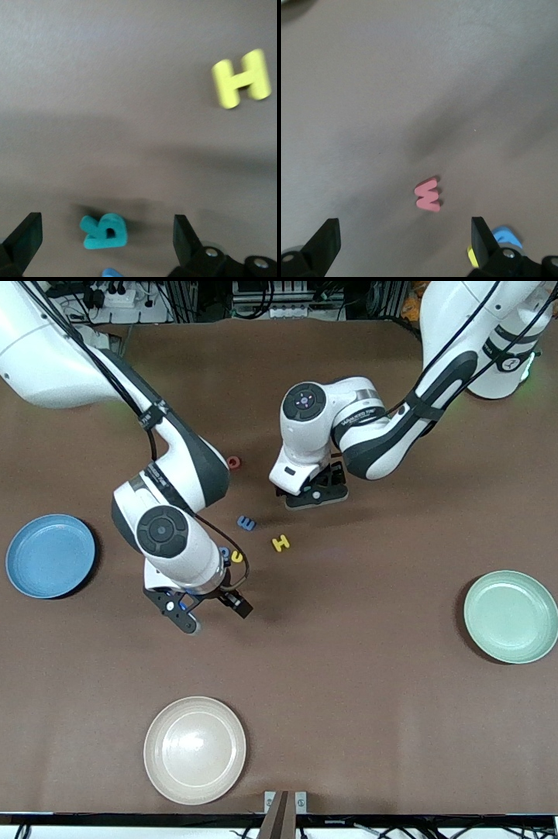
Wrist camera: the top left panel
[request] My fingers vs the teal letter @ (104, 231): how far apart, left to right, in centimeters?
[reply] Left 0.3 centimeters
[request] I'm the arm. In my wrist camera, how far is the teal letter @ (104, 231) above or below where I'm pointing, in centimeters?
[reply] Down 0.8 centimeters
